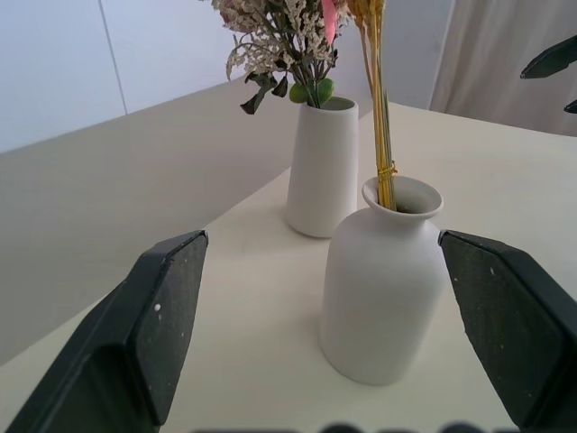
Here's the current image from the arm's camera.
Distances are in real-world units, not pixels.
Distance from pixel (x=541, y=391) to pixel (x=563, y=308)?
1.6cm.

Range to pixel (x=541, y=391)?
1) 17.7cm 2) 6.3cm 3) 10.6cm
2

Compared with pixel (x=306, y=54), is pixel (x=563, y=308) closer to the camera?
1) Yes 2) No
1

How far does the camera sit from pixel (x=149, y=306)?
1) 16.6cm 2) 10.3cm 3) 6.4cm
3

